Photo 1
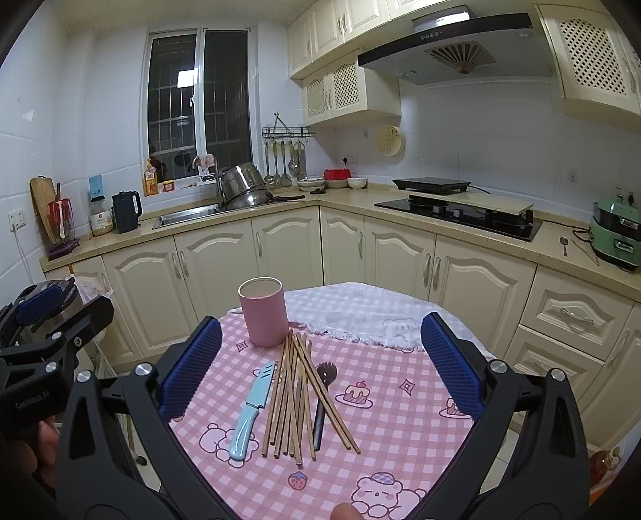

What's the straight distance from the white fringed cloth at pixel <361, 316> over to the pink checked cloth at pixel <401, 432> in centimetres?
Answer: Around 27.3 cm.
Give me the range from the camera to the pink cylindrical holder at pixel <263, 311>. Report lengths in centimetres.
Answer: Around 39.8 cm.
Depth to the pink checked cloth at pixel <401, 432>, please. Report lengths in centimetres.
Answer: Around 23.8 cm.
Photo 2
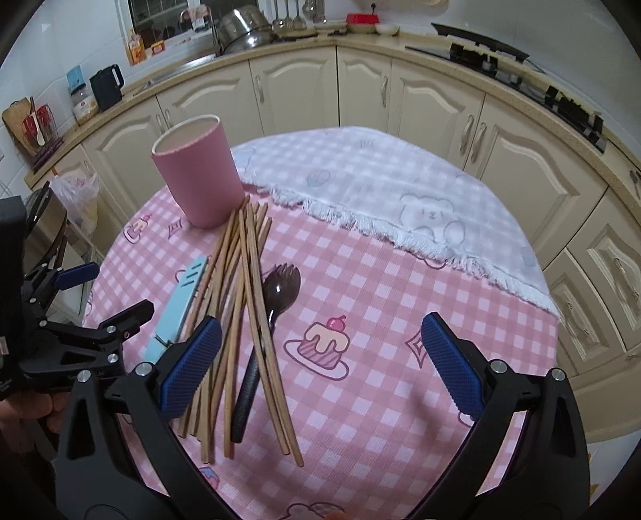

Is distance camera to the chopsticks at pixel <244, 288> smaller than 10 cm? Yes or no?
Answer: No.
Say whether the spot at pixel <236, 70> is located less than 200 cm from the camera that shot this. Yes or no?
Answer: Yes.
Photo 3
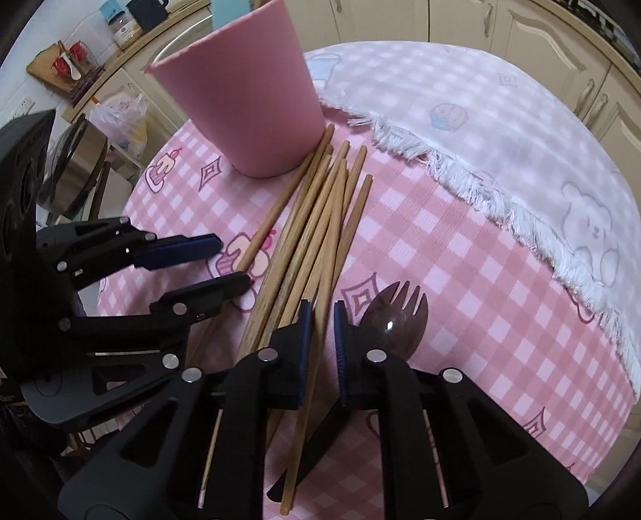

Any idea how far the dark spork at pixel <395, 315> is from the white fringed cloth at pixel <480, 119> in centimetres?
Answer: Around 15.8 cm.
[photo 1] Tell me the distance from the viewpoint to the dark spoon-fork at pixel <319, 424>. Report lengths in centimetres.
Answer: Around 26.4 cm.
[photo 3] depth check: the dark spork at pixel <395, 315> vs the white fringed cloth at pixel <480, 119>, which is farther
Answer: The white fringed cloth.
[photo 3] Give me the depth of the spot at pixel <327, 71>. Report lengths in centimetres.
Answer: Around 19.5 cm.
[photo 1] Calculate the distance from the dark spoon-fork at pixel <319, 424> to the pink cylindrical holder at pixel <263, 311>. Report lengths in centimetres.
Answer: Around 20.6 cm.
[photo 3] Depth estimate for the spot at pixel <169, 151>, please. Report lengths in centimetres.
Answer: Around 21.5 cm.
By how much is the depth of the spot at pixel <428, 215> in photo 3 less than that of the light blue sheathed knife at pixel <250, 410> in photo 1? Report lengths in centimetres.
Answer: 14.8 cm.
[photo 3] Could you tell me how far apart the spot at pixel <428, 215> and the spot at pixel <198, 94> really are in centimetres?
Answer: Around 14.0 cm.
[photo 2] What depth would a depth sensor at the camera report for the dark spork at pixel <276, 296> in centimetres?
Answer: Around 21.2 cm.
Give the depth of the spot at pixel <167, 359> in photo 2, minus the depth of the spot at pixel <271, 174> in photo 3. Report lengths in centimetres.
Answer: -9.4 cm.
